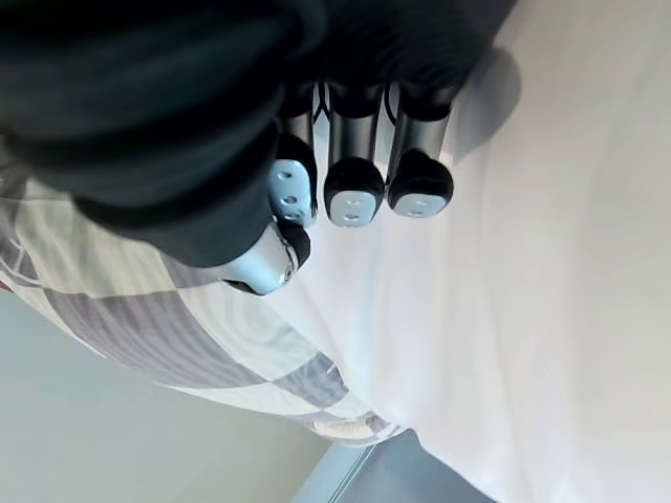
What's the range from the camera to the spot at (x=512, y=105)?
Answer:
11.3 centimeters
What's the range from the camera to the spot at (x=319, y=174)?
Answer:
14.7 centimeters
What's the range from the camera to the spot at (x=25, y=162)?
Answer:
5.1 centimeters
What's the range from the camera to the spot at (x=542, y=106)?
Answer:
10.9 centimeters
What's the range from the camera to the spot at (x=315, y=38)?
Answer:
5.9 centimeters
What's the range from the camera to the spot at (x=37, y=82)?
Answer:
4.1 centimeters
